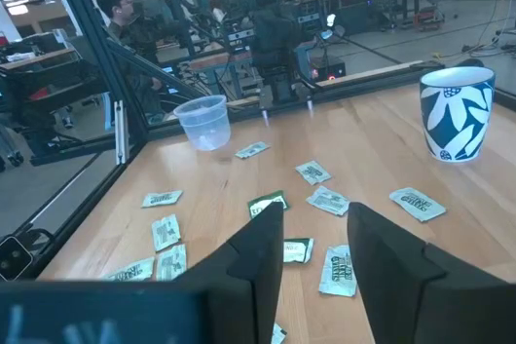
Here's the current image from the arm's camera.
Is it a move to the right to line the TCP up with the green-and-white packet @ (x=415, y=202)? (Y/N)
Y
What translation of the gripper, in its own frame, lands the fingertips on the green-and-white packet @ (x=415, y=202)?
5.4 inches right, 4.3 inches down and 9.1 inches forward
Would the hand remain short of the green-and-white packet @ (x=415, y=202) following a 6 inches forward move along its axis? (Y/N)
Y
